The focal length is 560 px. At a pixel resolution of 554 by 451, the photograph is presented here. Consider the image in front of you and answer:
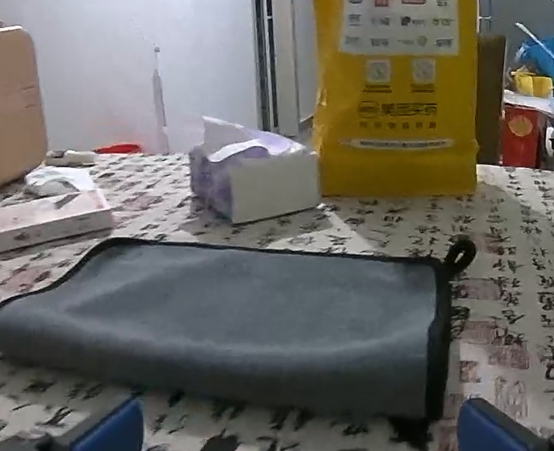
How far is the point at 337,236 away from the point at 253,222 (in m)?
0.093

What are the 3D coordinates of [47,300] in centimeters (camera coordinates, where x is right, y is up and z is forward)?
(-16.4, -5.1, 37.5)

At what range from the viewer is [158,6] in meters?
2.895

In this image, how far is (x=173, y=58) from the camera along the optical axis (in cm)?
297.3

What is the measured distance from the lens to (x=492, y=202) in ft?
1.920

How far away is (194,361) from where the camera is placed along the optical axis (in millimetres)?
300

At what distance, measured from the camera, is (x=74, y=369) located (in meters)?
0.323

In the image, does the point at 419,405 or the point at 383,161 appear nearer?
the point at 419,405

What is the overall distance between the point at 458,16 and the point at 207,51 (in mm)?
2708

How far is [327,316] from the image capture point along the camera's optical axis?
1.139 feet

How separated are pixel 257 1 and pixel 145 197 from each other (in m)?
3.432

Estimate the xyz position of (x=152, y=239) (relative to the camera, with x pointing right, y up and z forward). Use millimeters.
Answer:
(-118, -12, 526)

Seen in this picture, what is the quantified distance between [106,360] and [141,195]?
0.388 metres

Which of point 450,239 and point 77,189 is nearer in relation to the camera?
point 450,239

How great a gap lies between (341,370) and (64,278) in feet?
0.839

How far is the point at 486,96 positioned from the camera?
1261 millimetres

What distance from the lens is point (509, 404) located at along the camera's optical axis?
27.4cm

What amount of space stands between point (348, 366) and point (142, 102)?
3.050m

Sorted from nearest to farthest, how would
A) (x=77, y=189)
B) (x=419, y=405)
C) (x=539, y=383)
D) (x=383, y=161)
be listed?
(x=419, y=405), (x=539, y=383), (x=383, y=161), (x=77, y=189)

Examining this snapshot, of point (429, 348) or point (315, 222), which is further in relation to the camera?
point (315, 222)

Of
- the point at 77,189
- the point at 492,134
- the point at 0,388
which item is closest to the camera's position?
the point at 0,388

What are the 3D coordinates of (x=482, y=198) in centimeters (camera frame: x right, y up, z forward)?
(22.6, 3.2, 59.5)

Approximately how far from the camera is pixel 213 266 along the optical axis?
0.435 meters
